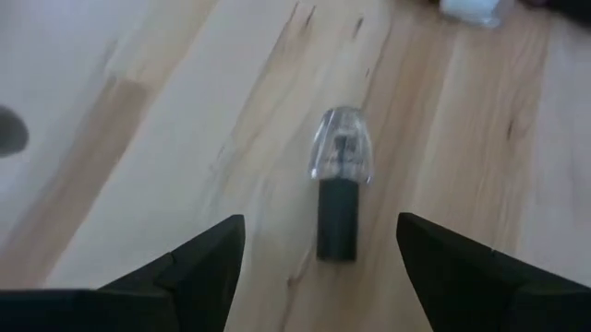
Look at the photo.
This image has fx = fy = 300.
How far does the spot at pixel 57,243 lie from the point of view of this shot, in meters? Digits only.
0.132
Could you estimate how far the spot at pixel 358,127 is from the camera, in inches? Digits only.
5.4
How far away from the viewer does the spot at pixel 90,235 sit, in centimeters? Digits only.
13.2
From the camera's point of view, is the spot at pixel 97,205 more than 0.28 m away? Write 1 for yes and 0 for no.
0
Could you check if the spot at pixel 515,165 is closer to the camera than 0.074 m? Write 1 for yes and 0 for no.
0
